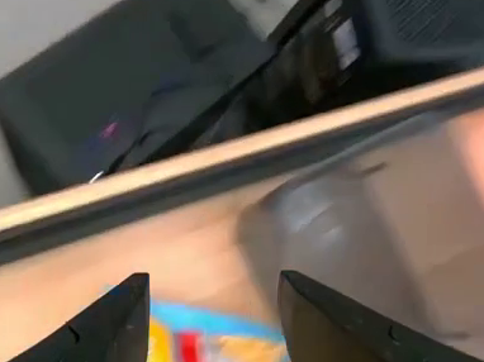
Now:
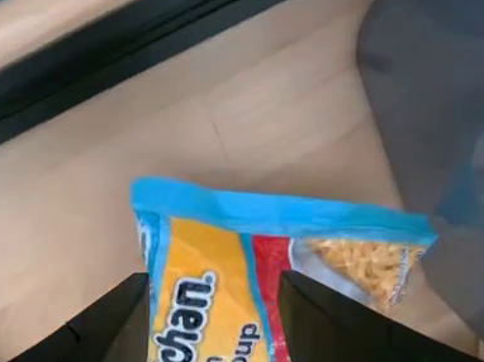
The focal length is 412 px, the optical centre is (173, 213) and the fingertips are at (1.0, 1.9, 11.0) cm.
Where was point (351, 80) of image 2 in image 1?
[237, 251]
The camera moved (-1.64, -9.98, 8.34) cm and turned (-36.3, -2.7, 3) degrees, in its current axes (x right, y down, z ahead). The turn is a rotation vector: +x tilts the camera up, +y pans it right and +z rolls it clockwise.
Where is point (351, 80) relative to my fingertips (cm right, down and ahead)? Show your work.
Match in image 1: (237, 251)
Lens distortion: small
With the camera's turn undone = (237, 251) rotated by (36.3, 2.7, -3) degrees = (264, -41)
Parallax in y = -41 - 80 = -121 px
Pixels from centre = -41 - 213 = -254 px
Depth = (focal length × move down - pixels from centre × move ahead) / parallax = (412 × (-9.98) - (-254) × 8.34) / (-121) = (-4111.76 - (-2118.36)) / (-121) = -1993.4 / (-121) = 16.5 cm
Right of the camera = (x - centre x) × depth / focal length = (351 - 173) × 16.5 / 412 = 7.1 cm
Down from the camera = (y - centre y) × depth / focal length = (80 - 213) × 16.5 / 412 = -5.3 cm
Offset = (right, down, depth) - fingertips = (7.1, -5.3, 16.5) - (1.0, 1.9, 11.0) = (6.1, -7.2, 5.5) cm
Between the fingers? no
